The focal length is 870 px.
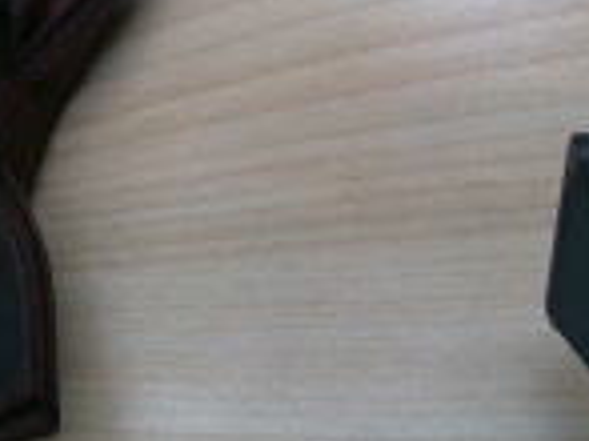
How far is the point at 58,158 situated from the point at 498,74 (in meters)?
0.081

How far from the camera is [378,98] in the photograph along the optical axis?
15.2cm

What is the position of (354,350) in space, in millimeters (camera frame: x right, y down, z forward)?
(8, 18, 129)

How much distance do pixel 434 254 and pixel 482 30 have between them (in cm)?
4.6

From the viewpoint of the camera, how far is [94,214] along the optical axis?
152 millimetres

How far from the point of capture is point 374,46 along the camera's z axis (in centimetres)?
15.9

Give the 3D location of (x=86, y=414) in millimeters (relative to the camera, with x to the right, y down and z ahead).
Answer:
(-32, 29, 132)

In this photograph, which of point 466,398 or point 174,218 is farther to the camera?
point 174,218

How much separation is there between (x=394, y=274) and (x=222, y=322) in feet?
0.089

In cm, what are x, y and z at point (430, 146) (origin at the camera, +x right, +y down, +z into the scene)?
(2.2, -1.2, 14.5)

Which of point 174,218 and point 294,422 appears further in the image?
point 174,218

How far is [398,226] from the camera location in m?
0.138

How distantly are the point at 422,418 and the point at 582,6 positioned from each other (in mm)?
78

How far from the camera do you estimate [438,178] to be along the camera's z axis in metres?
0.141

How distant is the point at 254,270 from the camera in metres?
0.139

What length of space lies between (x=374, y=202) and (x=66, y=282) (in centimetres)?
5.3

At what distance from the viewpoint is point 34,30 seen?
16.3 cm

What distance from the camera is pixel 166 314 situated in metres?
0.138

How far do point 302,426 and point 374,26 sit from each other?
76mm

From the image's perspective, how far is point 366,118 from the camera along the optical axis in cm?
15.0
